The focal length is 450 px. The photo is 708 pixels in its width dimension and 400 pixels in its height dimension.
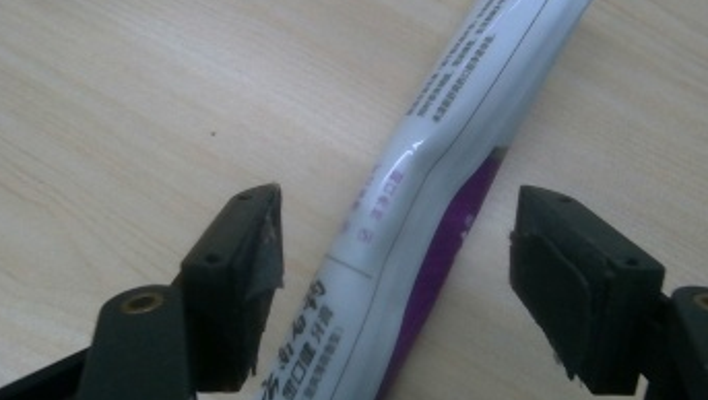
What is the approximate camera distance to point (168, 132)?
0.488 feet

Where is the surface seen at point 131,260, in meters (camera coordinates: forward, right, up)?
(0.142, -0.070, -0.019)

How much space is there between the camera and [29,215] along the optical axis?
0.145m

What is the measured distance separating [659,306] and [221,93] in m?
0.134

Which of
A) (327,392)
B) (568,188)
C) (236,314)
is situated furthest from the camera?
(568,188)

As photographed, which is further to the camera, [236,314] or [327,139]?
[327,139]

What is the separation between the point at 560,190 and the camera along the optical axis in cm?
14.0

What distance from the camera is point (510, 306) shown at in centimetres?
13.6

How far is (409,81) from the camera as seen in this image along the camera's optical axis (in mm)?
150

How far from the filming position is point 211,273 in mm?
68

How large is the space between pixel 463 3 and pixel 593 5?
1.74 inches

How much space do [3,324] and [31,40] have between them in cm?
9.7

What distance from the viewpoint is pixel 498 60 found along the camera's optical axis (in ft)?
0.399

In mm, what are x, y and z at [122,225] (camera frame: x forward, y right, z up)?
(144, -74, -8)

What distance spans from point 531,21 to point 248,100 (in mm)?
91

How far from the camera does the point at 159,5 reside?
158 mm

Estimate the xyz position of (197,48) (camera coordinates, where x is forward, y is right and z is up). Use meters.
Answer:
(0.154, -0.055, 0.053)

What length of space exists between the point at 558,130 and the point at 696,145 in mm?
43

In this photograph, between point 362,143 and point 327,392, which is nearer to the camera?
point 327,392

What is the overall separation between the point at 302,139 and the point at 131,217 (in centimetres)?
6.1

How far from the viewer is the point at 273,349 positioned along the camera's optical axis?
0.136m

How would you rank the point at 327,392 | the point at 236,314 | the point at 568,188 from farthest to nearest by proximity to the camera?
the point at 568,188
the point at 327,392
the point at 236,314

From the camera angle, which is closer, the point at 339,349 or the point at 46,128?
the point at 339,349
